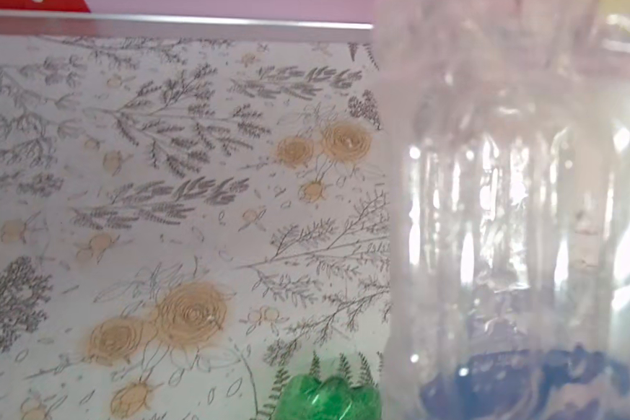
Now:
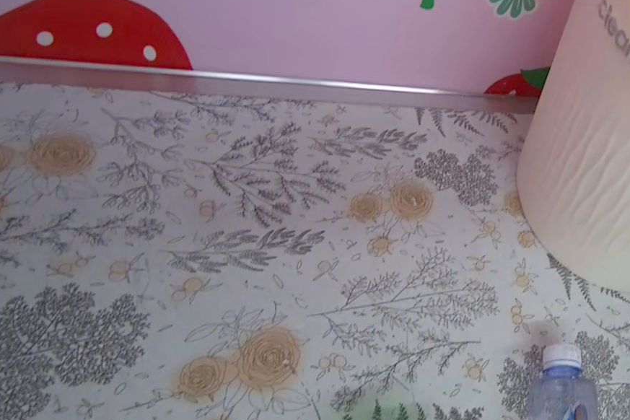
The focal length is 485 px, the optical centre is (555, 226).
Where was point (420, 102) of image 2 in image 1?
[353, 37]
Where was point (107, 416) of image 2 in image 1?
[8, 385]
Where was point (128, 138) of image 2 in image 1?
[15, 87]
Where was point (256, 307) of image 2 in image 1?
[174, 262]
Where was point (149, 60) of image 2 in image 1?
[36, 2]
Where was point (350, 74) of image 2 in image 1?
[272, 10]
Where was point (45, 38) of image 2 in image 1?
out of view
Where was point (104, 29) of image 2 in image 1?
out of view
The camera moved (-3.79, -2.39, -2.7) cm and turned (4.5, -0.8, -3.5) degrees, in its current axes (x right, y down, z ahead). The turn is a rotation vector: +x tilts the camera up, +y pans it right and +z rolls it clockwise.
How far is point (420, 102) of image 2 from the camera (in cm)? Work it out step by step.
Match in image 1: (353, 37)
Lens distortion: small, but non-square pixels can throw off triangulation
Depth ≈ 52.3 cm
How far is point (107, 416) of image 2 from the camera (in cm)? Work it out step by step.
Match in image 1: (8, 385)
Lens distortion: small, but non-square pixels can throw off triangulation
Depth ≈ 31.2 cm
